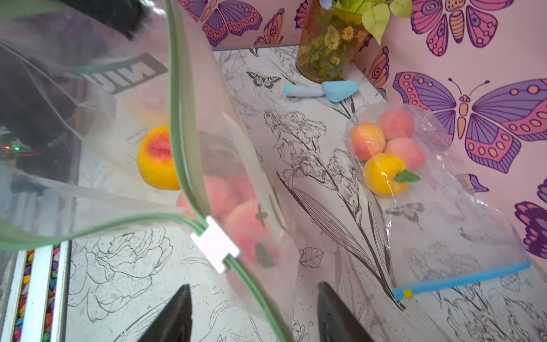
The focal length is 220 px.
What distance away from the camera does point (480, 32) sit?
0.455 meters

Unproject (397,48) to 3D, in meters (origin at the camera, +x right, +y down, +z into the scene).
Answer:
(0.317, -0.296, 0.602)

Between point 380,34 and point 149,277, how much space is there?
52.8 cm

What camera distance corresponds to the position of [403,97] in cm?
61.1

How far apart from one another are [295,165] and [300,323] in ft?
0.800

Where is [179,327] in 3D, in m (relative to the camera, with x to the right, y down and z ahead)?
(-0.034, 0.052, 0.075)

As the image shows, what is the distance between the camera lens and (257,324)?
0.939 feet

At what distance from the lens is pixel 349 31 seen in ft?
1.642

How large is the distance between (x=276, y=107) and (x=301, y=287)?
35.5 cm

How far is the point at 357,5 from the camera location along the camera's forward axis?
0.472 metres

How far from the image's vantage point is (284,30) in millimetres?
732

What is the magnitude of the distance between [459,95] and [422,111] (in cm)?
8.8

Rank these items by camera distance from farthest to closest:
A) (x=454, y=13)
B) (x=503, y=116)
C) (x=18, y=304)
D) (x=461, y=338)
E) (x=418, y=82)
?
(x=418, y=82)
(x=454, y=13)
(x=503, y=116)
(x=461, y=338)
(x=18, y=304)

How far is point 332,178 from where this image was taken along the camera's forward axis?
17.30 inches

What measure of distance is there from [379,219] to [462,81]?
13.19 inches

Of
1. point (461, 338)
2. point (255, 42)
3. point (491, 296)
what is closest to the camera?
point (461, 338)

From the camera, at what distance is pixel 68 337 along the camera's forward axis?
0.779 feet

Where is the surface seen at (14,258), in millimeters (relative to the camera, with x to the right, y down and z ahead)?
(-345, 109, 263)

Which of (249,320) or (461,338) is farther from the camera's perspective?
(461,338)

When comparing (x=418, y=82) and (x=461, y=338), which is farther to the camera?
(x=418, y=82)

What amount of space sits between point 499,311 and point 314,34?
0.588m

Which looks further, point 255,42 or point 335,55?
point 255,42

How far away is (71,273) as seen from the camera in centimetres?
26.9
